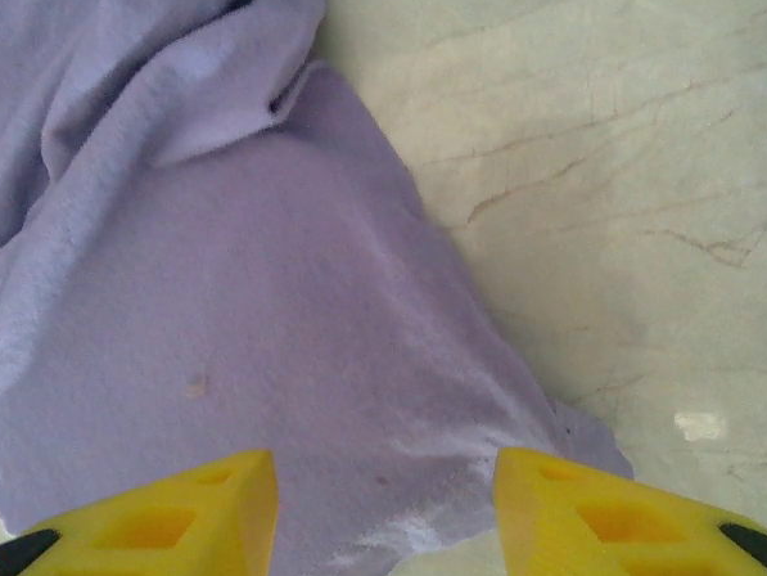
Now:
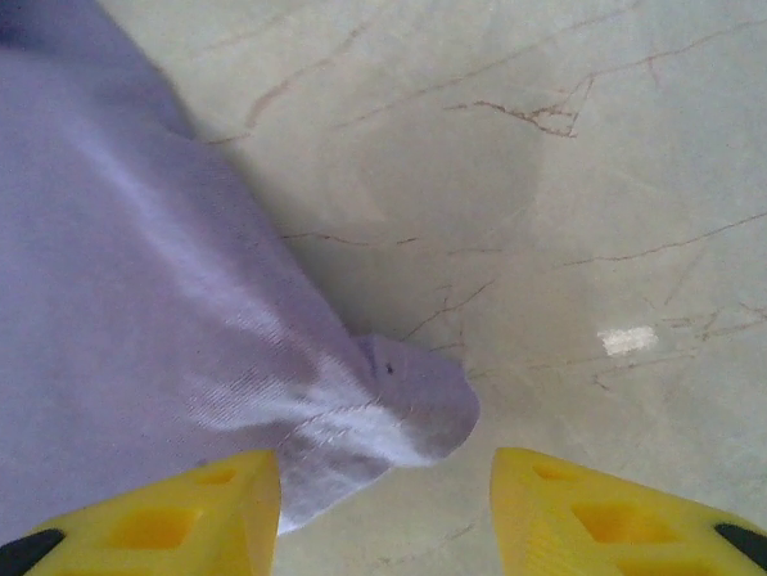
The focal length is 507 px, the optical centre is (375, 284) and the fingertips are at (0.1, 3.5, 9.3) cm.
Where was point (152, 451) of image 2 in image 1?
[342, 462]
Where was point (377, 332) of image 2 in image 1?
[557, 399]
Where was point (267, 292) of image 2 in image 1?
[488, 356]
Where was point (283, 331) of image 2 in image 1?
[492, 387]
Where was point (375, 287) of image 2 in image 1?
[549, 361]
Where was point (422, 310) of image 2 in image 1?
[585, 385]
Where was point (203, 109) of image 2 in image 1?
[434, 202]
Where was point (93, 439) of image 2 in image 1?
[294, 443]
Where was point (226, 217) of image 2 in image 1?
[457, 291]
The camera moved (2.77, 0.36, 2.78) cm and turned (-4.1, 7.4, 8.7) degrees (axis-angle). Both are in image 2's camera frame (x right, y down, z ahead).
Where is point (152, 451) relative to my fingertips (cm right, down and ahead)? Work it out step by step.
Match in image 1: (342, 462)
Lens distortion: small
With the camera's turn undone = (342, 462) rotated by (4.1, -7.4, -8.7) degrees = (302, 432)
Parallax in x = 302 - 152 = 150 px
Pixels from centre = 302 - 375 = -73 px
Depth = (focal length * move right - pixels from centre * move ahead) / parallax = (507 * 2.77 - (-73) * 2.78) / 150 = (1404.39 - (-202.94)) / 150 = 1607.33 / 150 = 10.7 cm
Right of the camera = (x - centre x) * depth / focal length = (152 - 375) * 10.7 / 507 = -4.7 cm
Down from the camera = (y - centre y) * depth / focal length = (451 - 284) * 10.7 / 507 = 3.5 cm
From the fingertips = (right, down, depth) - fingertips = (-4.7, 3.5, 10.7) - (0.1, 3.5, 9.3) = (-4.8, 0.0, 1.4) cm
If I closed now, would that point be between the fingertips? maybe
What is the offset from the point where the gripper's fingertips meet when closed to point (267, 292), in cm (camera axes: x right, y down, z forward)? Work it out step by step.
Match in image 1: (488, 356)
Lens distortion: small
With the camera's turn undone = (488, 356) rotated by (4.1, -7.4, -8.7) degrees = (427, 306)
Parallax in x = 427 - 267 = 160 px
Pixels from centre = 427 - 375 = 52 px
Depth = (focal length * move right - pixels from centre * move ahead) / parallax = (507 * 2.77 - 52 * 2.78) / 160 = (1404.39 - 144.56) / 160 = 1259.83 / 160 = 7.9 cm
Right of the camera = (x - centre x) * depth / focal length = (267 - 375) * 7.9 / 507 = -1.7 cm
Down from the camera = (y - centre y) * depth / focal length = (292 - 284) * 7.9 / 507 = 0.1 cm
From the fingertips = (right, down, depth) - fingertips = (-1.7, 0.1, 7.9) - (0.1, 3.5, 9.3) = (-1.8, -3.4, -1.4) cm
If I closed now, would that point be between the fingertips? no
